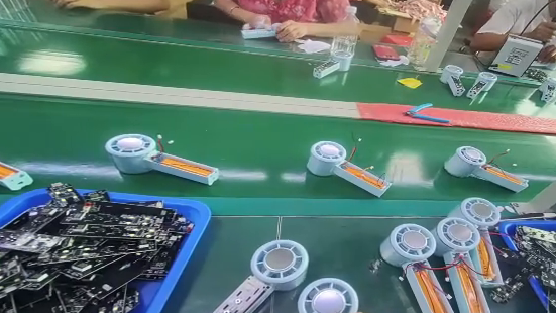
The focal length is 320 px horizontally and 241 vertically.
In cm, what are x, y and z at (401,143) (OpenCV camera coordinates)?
(45.7, -6.7, 110.3)

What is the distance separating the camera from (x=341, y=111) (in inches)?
28.62

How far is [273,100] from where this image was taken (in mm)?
710

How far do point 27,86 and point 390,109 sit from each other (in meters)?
0.642

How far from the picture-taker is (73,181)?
1.814 ft

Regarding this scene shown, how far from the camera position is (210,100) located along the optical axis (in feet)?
2.182

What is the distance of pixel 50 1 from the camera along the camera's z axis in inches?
45.10

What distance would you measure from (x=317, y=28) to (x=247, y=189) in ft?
2.599

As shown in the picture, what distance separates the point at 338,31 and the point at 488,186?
0.756 m

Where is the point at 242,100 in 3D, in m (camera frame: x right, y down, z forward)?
(-0.065, -0.153, 0.688)

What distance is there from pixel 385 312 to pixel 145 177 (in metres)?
0.429

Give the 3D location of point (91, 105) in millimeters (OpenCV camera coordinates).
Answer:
(-276, -106, 582)

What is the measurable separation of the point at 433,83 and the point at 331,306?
3.125 ft

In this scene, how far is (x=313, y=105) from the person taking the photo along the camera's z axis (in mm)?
738

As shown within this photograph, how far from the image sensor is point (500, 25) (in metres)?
1.245

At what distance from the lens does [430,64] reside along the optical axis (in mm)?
927

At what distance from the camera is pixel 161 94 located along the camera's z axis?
26.08 inches
